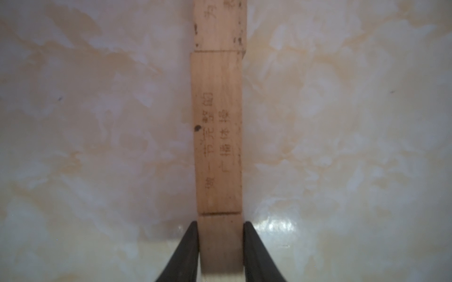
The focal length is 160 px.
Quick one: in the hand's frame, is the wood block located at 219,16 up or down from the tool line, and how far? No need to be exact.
up: 10 cm

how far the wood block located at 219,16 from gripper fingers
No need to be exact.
10 cm

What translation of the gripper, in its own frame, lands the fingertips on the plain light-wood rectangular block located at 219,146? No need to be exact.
left: 0 cm, up: 5 cm, forward: 0 cm

